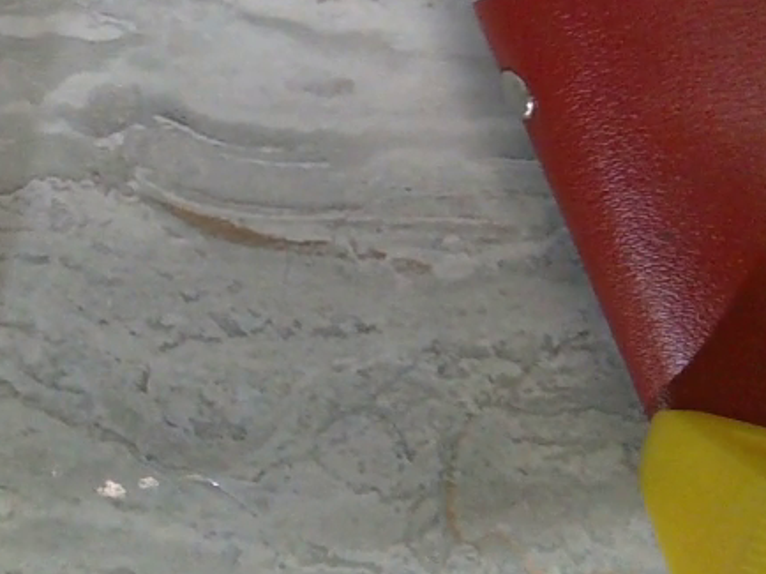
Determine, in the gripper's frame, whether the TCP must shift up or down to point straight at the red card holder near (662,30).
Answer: Up
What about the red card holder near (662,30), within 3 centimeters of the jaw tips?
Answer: No
